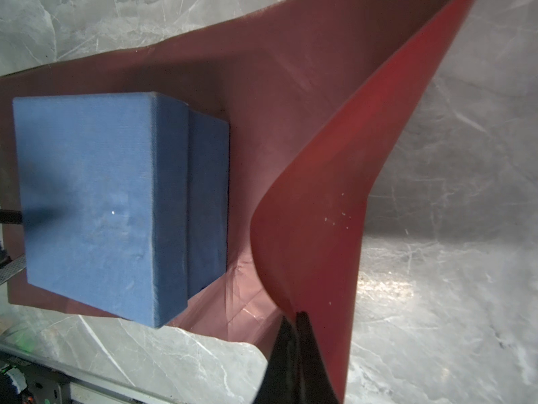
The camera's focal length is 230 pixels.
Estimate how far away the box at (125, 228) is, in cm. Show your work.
True span ≈ 12.7 cm
Edges: (120, 93), (129, 320)
Apparent span = sqrt((129 - 120)^2 + (320 - 93)^2) = 227 px
Distance = focal length * true span / apparent span = 230 * 12.7 / 227 = 12.9 cm
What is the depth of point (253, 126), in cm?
18.2
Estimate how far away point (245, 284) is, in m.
0.20
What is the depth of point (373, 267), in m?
0.17
